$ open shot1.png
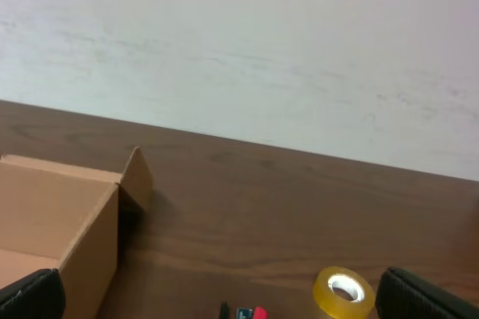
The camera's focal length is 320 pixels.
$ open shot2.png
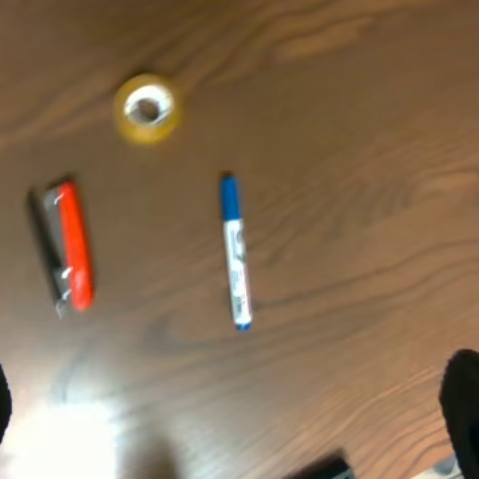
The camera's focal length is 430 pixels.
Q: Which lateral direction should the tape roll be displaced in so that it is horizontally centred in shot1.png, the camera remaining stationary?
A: left
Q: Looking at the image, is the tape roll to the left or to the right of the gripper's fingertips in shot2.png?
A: left
